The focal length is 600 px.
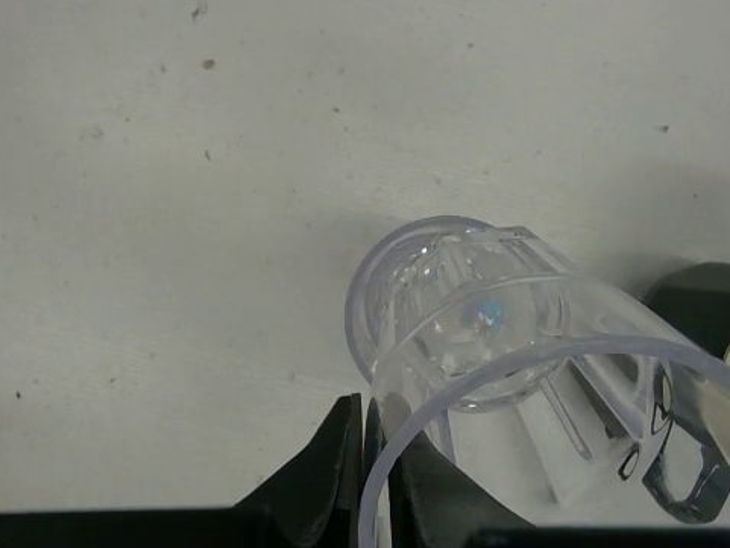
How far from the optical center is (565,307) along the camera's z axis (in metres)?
0.320

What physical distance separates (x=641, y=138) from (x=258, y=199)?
0.207 meters

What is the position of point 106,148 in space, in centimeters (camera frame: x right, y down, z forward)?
(-13.6, -6.6, 31.9)

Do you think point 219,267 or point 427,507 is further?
point 219,267

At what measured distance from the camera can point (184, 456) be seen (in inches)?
13.39

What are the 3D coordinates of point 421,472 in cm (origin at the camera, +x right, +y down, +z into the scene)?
(0.8, 2.8, 8.3)

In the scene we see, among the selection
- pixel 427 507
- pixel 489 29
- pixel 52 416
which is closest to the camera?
pixel 427 507

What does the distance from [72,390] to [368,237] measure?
0.188m

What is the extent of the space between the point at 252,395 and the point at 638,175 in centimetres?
24.4

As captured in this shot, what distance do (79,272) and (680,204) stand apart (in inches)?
12.98

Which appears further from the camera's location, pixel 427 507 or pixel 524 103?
pixel 524 103

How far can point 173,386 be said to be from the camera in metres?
0.335

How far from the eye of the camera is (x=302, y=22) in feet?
1.020

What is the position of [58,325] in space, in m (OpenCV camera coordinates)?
(-0.170, 0.029, 0.331)

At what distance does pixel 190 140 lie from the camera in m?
0.318

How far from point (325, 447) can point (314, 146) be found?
24.4 cm

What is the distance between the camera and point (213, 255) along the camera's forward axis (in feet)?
1.069

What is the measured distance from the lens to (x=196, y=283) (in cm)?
32.8

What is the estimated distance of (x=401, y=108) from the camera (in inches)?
12.44

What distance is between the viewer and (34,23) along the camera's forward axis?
0.311 metres

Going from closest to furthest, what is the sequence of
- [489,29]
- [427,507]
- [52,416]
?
[427,507]
[489,29]
[52,416]

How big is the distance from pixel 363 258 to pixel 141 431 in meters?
0.161
